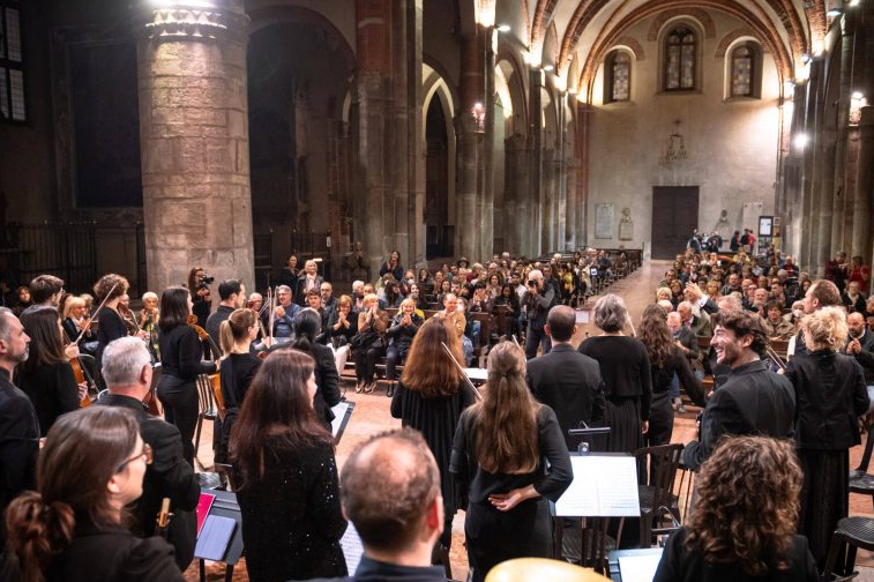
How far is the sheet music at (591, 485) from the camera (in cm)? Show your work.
Edge pixels: (554, 503), (640, 503)
True span ≈ 39.9 cm
Span in the image = 640 - 554 = 86 px
Focal length ≈ 750 px
Depth = focal length × true span / span in the image = 750 × 39.9 / 86 = 348.0 cm
